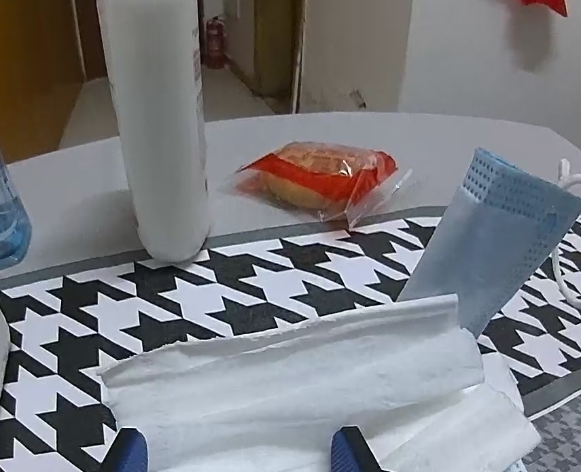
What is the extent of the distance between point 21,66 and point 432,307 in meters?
1.95

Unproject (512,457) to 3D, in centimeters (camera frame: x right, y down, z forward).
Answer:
(6.5, 5.7, 9.4)

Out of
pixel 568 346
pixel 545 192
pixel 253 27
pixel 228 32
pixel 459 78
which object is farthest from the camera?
pixel 228 32

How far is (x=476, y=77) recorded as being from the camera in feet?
3.98

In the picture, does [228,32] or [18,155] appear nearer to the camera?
[18,155]

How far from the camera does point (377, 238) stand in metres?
0.21

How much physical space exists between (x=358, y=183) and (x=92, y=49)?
356.1 centimetres

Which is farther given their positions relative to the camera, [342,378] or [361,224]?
[361,224]

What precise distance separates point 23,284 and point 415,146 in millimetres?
284

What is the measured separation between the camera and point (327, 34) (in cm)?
156.7

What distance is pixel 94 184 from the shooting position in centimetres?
24.6

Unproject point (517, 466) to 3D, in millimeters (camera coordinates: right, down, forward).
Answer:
(75, 67, 104)

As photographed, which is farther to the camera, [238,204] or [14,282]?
[238,204]

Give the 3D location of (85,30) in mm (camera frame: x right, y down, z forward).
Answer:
(-1566, -1792, 2852)

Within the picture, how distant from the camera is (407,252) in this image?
20.7 cm

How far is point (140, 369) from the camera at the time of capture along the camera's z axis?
114 mm

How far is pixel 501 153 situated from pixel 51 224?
35.4cm

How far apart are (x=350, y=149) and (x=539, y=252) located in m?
0.14

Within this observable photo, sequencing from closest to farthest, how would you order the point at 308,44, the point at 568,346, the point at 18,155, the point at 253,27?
the point at 568,346 → the point at 18,155 → the point at 308,44 → the point at 253,27

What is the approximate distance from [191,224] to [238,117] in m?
2.28

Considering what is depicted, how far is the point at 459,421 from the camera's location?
102 millimetres

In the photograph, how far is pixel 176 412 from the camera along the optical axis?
105 millimetres

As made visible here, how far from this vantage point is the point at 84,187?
0.24 metres
